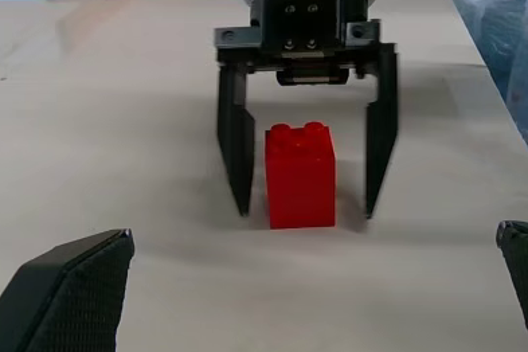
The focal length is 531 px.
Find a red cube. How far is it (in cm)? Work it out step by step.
Location: (300, 175)
Opposite edges: (300, 128), (300, 227)
Span in the image = 227 - 128 = 99 px
Real span ≈ 4.7 cm
Distance from the camera = focal length × real span / span in the image = 531 × 4.7 / 99 = 25.2 cm
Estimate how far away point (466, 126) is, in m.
0.34
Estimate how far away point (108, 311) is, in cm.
8.7
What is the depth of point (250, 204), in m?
0.27
